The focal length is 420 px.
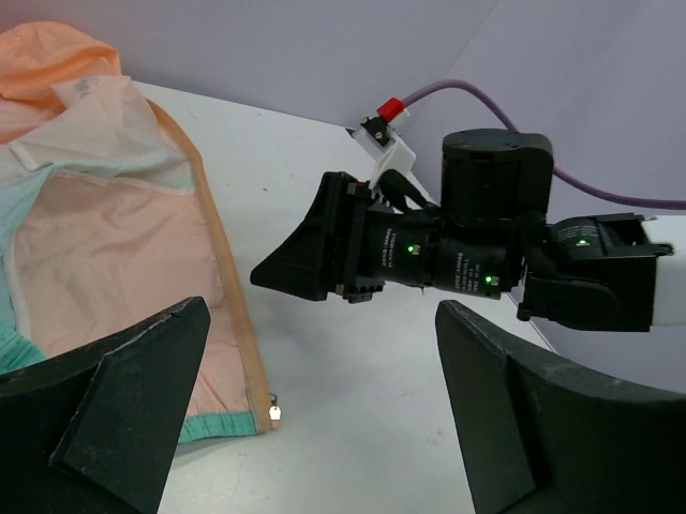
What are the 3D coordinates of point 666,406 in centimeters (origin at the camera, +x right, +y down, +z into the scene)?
(3.6, 1.6, 4.6)

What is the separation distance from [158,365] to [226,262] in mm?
339

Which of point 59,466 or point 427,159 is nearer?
point 59,466

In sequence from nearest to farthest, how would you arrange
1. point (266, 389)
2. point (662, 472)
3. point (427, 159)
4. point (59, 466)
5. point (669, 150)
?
point (662, 472), point (59, 466), point (266, 389), point (669, 150), point (427, 159)

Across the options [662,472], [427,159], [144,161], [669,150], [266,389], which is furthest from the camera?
[427,159]

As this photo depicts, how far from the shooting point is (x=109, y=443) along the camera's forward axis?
8.9cm

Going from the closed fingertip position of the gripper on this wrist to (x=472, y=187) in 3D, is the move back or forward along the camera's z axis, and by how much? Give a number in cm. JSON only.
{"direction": "forward", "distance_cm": 11.2}

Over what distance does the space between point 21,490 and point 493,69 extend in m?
0.909

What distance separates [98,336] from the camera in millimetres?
322

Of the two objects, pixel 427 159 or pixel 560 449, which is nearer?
pixel 560 449

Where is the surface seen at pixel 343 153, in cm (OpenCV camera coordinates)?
(1.6, -19.8, 77.5)

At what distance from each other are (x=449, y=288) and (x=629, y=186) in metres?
0.523

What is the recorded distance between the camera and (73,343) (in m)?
0.306

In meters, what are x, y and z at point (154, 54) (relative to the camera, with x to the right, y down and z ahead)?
(-0.258, -0.297, 0.598)

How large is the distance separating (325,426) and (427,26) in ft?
2.346

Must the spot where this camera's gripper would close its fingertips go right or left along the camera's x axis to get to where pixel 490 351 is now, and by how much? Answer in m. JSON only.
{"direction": "right", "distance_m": 0.041}

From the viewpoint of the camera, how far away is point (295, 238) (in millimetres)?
337

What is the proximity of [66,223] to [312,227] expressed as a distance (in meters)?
0.230

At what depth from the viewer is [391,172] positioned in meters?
0.333

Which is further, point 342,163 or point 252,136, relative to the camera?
point 342,163

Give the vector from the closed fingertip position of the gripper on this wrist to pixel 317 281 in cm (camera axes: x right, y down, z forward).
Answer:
(-0.8, -0.2, 17.4)

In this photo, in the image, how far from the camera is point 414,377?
484 mm

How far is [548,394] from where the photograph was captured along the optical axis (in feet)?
0.235

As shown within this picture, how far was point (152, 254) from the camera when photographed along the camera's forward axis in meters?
0.405

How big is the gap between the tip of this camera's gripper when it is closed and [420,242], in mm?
166

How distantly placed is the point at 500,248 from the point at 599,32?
0.615 meters

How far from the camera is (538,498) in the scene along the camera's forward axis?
78mm
